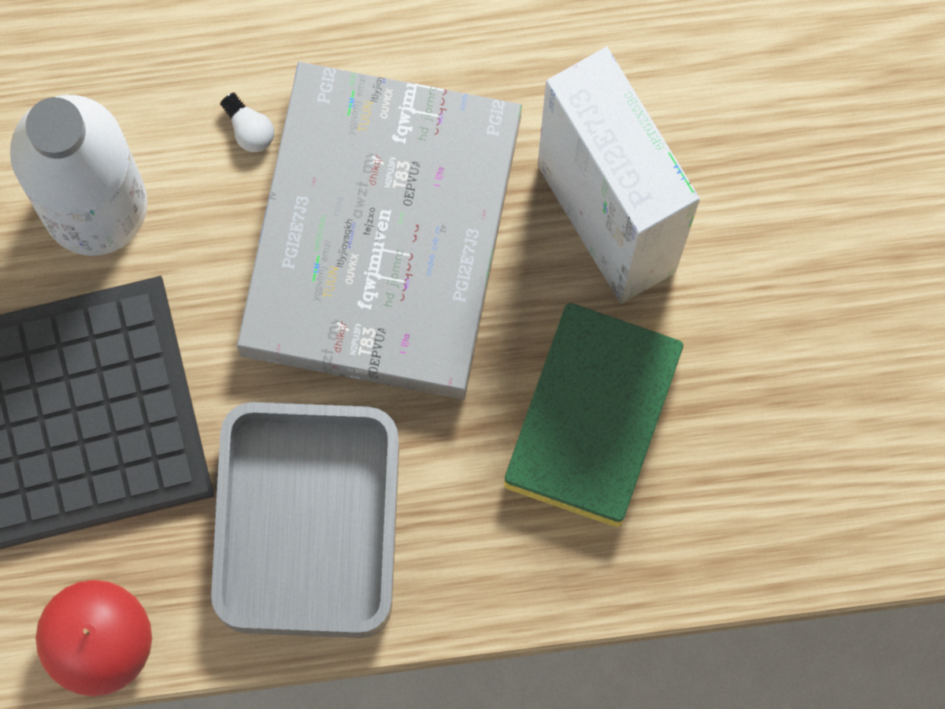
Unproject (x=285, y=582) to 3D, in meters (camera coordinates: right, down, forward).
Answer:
(-0.105, 0.128, 1.705)

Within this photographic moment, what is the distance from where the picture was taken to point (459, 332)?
1702 millimetres

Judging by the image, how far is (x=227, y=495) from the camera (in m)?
1.69

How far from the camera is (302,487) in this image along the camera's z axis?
1.72 metres

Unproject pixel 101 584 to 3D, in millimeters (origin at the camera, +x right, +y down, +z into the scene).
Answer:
(-204, 126, 1665)

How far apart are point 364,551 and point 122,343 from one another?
7.12 inches

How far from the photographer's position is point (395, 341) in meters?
1.70

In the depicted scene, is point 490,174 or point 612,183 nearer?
point 612,183

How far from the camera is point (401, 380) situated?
67.08 inches

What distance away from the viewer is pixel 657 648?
2.47m

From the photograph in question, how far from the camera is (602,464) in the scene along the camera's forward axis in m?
1.69

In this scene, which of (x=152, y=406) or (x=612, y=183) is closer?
(x=612, y=183)

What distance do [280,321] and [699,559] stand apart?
0.27 m

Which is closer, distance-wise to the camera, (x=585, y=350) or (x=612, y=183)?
(x=612, y=183)

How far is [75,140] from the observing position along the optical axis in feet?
5.17

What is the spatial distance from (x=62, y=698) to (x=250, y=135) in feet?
1.10

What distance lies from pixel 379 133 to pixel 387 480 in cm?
19.9
